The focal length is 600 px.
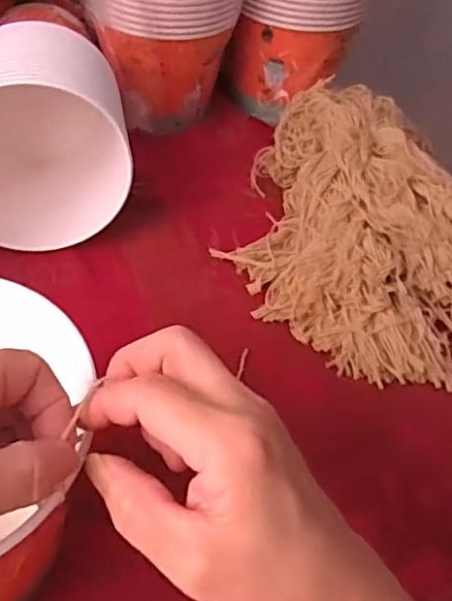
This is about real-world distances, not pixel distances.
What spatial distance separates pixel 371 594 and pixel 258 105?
1.947 ft

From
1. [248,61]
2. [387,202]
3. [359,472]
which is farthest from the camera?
[248,61]

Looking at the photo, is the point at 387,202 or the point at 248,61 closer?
the point at 387,202

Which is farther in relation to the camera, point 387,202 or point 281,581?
point 387,202

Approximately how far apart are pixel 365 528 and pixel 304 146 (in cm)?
35.6

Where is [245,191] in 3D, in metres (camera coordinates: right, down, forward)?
(0.020, -0.122, 0.646)

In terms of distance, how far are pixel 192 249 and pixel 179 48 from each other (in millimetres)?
221

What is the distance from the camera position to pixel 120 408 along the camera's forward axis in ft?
0.84

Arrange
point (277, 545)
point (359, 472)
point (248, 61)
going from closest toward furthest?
point (277, 545)
point (359, 472)
point (248, 61)

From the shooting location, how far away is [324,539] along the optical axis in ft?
0.84

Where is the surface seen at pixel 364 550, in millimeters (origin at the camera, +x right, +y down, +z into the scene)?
(56, 103, 282)

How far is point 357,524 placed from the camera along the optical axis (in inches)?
17.39

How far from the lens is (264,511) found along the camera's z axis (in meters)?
0.24

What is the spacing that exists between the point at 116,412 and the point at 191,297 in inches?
11.23

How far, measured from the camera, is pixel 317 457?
0.46 metres

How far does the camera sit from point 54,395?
258mm

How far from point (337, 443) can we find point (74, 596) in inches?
8.16

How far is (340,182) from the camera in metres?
0.56

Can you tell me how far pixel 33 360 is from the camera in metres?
0.25

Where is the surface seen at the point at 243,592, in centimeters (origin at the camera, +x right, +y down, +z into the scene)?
(0.5, 10.4, 23.9)

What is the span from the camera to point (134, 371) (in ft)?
0.91

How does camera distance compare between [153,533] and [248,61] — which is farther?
[248,61]

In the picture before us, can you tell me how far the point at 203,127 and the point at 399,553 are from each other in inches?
19.89
